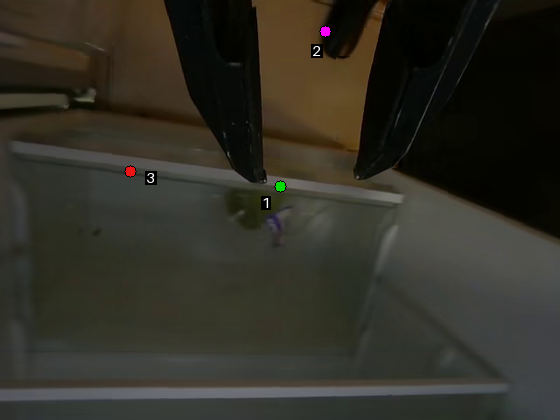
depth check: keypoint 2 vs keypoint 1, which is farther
Keypoint 2
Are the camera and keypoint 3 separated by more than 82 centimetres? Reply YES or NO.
NO
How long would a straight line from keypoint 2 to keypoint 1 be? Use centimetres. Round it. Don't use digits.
Forty-two centimetres
